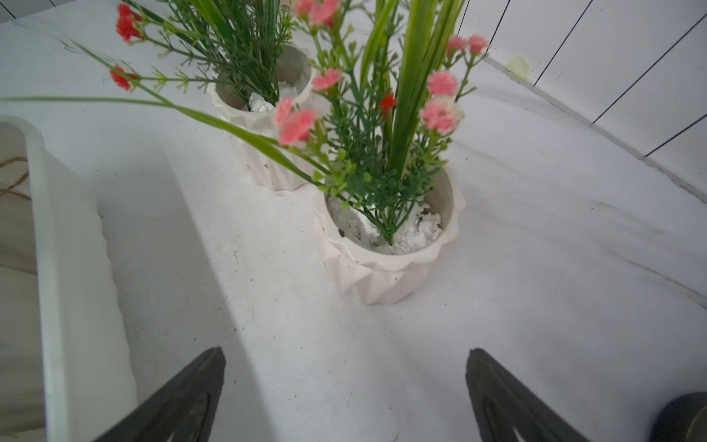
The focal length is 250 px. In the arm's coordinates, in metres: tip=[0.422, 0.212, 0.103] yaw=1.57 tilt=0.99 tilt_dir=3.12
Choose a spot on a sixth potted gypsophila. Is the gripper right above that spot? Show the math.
Sixth potted gypsophila: at (389, 204)
Where the gripper would land: (341, 366)
Gap right in the image ≈ 0.022 m
Gap up in the image ≈ 0.066 m
Image right, in the arm's axes = (cos(yaw), sin(yaw)) = (cos(1.57), sin(1.57)) = (0.001, 1.000)
Image up, in the arm's axes = (-sin(yaw), cos(yaw)) = (-1.000, 0.001)
Move = gap right × image right + gap up × image up = 0.022 × (0.001, 1.000) + 0.066 × (-1.000, 0.001) = (-0.066, 0.022) m
Goal = tip + move = (0.422, 0.212) + (-0.066, 0.022) = (0.356, 0.234) m
Distance to move = √((-0.066)² + 0.022²) = 0.070 m
Lined up (within 0.02 m)? 0.070 ≥ 0.02, so no
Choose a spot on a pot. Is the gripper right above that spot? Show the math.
Pot: at (374, 277)
Where the gripper would land: (341, 366)
Gap right in the image ≈ 0.016 m
Gap up in the image ≈ 0.038 m
Image right, in the arm's axes = (cos(yaw), sin(yaw)) = (cos(1.57), sin(1.57)) = (0.001, 1.000)
Image up, in the arm's axes = (-sin(yaw), cos(yaw)) = (-1.000, 0.001)
Move = gap right × image right + gap up × image up = 0.016 × (0.001, 1.000) + 0.038 × (-1.000, 0.001) = (-0.038, 0.016) m
Goal = tip + move = (0.422, 0.212) + (-0.038, 0.016) = (0.384, 0.228) m
Distance to move = √((-0.038)² + 0.016²) = 0.041 m
Lined up (within 0.02 m)? 0.041 ≥ 0.02, so no
